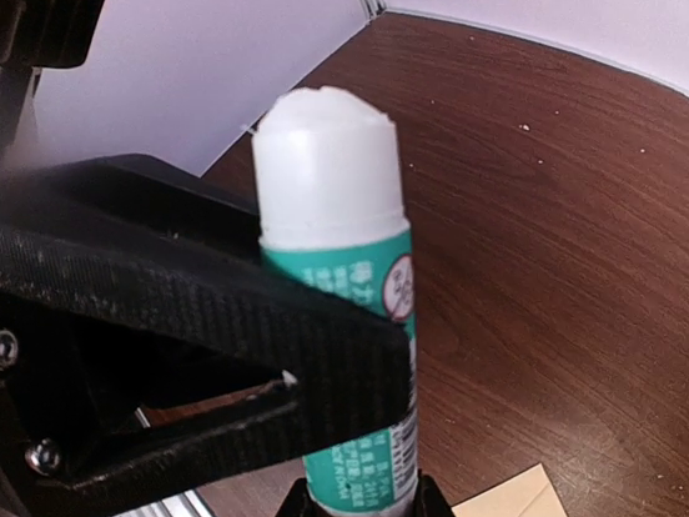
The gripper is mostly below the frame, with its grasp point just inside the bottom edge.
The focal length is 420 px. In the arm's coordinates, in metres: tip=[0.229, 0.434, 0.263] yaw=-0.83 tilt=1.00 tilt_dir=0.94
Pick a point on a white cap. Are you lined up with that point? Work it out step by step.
White cap: at (328, 182)
Spot straight below the gripper: (362, 497)
Error right in the picture ≈ 0.017 m, ignoring height (the point only appears left of the landing spot because of the viewpoint)
Error up in the picture ≈ 0.038 m
Picture right, in the arm's axes = (cos(yaw), sin(yaw)) = (cos(-0.83), sin(-0.83)) = (0.675, -0.738)
Picture up, in the arm's axes = (-sin(yaw), cos(yaw)) = (0.738, 0.675)
Move = error right × picture right + error up × picture up = 0.017 × (0.675, -0.738) + 0.038 × (0.738, 0.675) = (0.040, 0.013) m
Target = tip + move = (0.229, 0.434) + (0.040, 0.013) = (0.269, 0.447) m
Distance to move = √(0.040² + 0.013²) = 0.042 m
Lined up (within 0.02 m)? 0.042 ≥ 0.02, so no
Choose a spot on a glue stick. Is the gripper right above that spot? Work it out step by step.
Glue stick: at (333, 224)
Spot straight below the gripper: (362, 497)
Error right in the picture ≈ 0.016 m, ignoring height (the point only appears left of the landing spot because of the viewpoint)
Error up in the picture ≈ 0.034 m
Picture right, in the arm's axes = (cos(yaw), sin(yaw)) = (cos(-0.83), sin(-0.83)) = (0.675, -0.738)
Picture up, in the arm's axes = (-sin(yaw), cos(yaw)) = (0.738, 0.675)
Move = error right × picture right + error up × picture up = 0.016 × (0.675, -0.738) + 0.034 × (0.738, 0.675) = (0.036, 0.011) m
Target = tip + move = (0.229, 0.434) + (0.036, 0.011) = (0.265, 0.445) m
Distance to move = √(0.036² + 0.011²) = 0.038 m
Lined up (within 0.02 m)? 0.038 ≥ 0.02, so no
